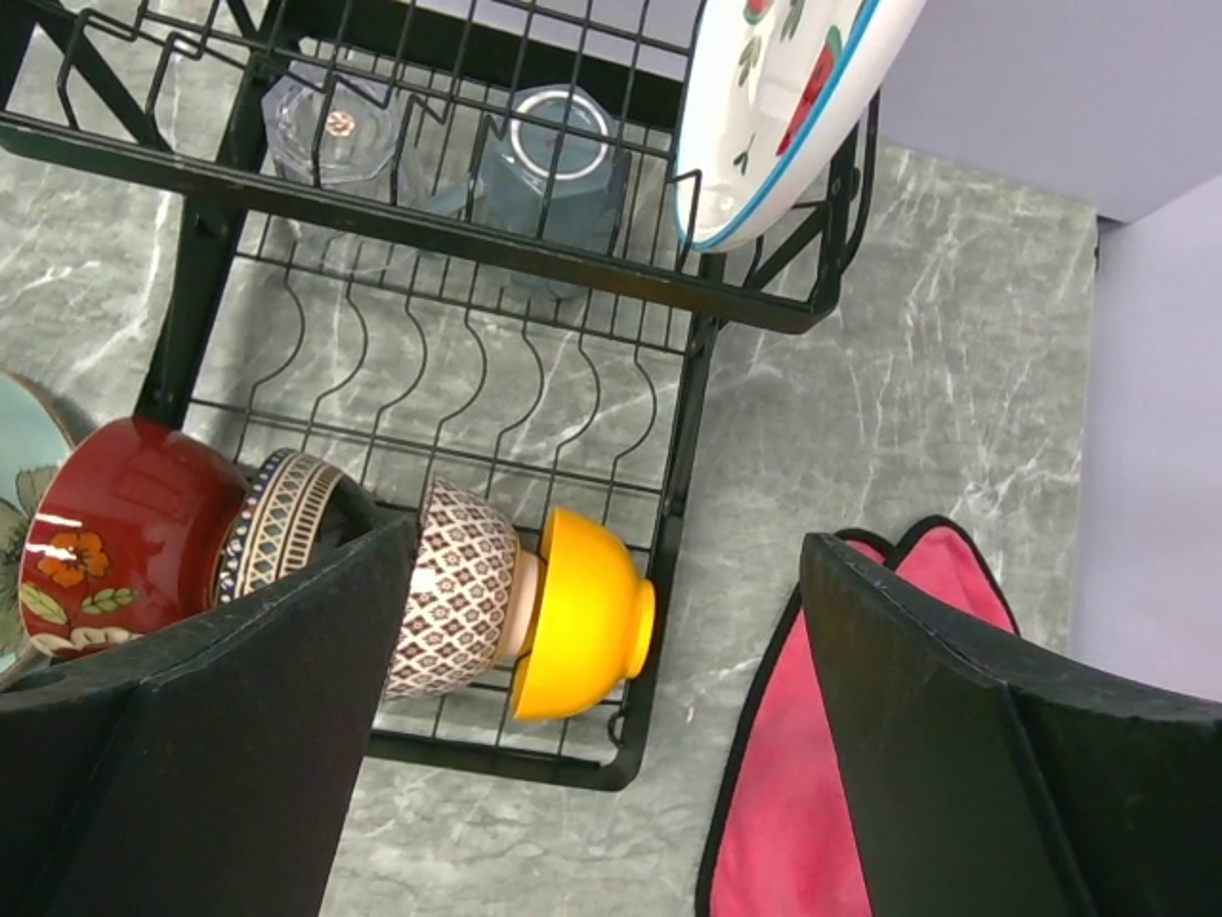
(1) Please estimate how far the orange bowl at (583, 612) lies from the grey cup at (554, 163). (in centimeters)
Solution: 19.6 centimeters.
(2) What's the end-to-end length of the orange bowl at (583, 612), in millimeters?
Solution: 94 millimeters.
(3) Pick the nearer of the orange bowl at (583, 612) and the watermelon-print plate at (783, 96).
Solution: The watermelon-print plate.
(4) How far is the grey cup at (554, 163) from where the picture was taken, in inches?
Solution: 11.1 inches.
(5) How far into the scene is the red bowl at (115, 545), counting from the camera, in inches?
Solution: 12.3 inches.
